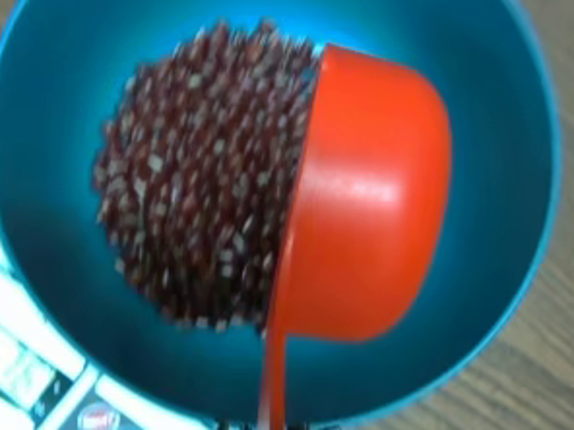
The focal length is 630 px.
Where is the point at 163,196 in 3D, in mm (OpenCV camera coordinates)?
(-44, -6, 226)

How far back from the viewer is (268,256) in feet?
0.752

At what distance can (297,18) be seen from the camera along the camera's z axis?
0.805ft

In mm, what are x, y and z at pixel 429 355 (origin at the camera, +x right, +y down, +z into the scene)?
(44, 43, 191)

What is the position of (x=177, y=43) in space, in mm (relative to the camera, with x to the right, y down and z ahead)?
(-41, -65, 239)

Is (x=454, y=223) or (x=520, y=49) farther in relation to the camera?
(x=454, y=223)

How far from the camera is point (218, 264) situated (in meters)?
0.227

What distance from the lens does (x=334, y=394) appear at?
7.57 inches

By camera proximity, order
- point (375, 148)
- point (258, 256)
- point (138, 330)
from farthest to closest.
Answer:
1. point (258, 256)
2. point (138, 330)
3. point (375, 148)

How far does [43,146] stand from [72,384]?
0.097 metres

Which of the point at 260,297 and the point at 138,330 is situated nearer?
the point at 138,330

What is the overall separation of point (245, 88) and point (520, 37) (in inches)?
3.85

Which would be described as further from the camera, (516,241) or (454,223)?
(454,223)

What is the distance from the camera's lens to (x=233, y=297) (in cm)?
22.9

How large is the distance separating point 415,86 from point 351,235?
1.32 inches

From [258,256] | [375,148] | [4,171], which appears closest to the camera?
[375,148]

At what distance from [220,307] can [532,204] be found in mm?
112

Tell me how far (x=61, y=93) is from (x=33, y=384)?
4.47 inches

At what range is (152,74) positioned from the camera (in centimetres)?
23.4

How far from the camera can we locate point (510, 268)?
19.2 cm

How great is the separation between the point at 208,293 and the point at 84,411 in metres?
0.072

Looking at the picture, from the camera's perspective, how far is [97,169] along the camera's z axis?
0.227 m

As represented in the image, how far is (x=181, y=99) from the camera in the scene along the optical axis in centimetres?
23.3
